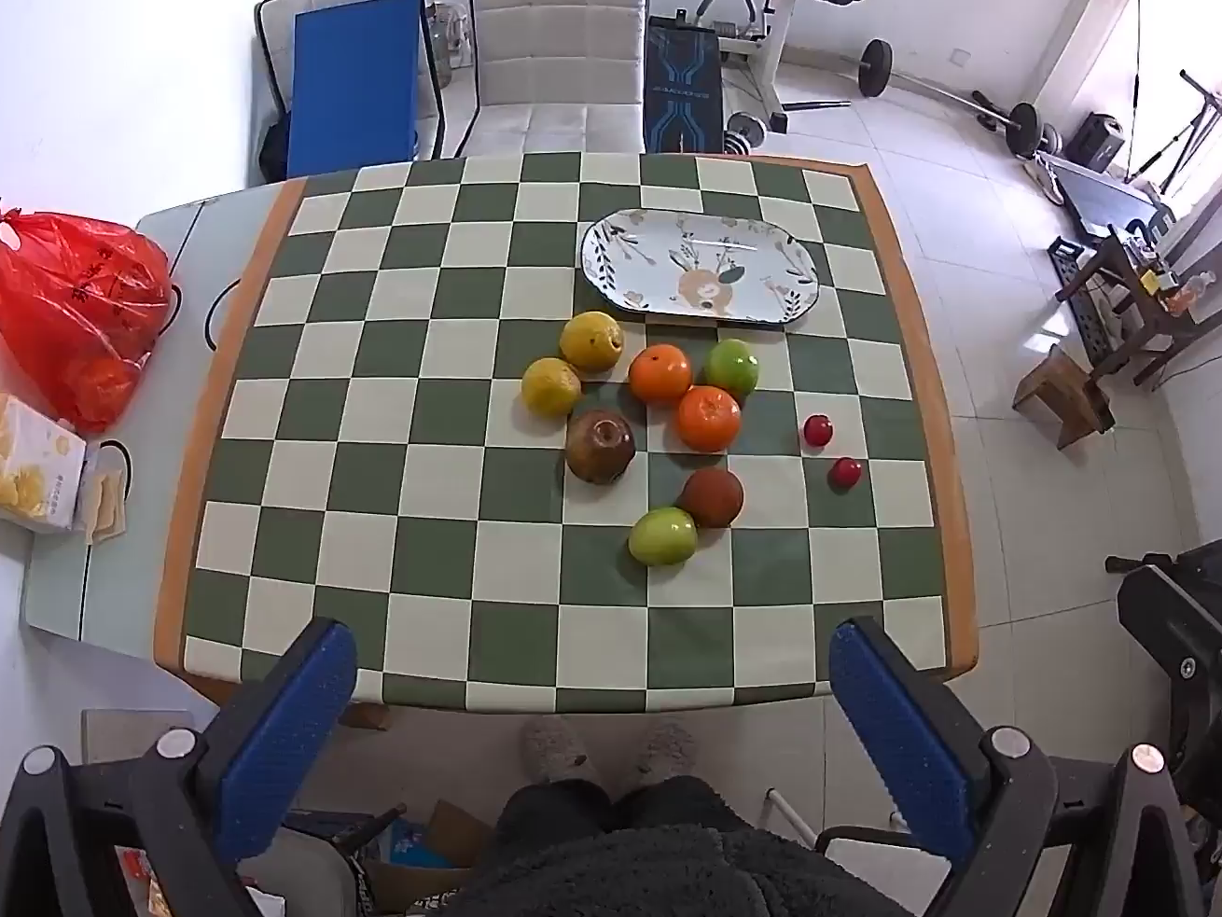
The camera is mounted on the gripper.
[request] Before I pick it up, is the lemon located at <551, 389> wider than 8 centimetres? Reply YES or NO.
[reply] NO
[request] what depth is the floral plate at
[reply] 62.1 centimetres
[request] Estimate the camera's range to the lemon located at <551, 389>.
[reply] 51.8 centimetres
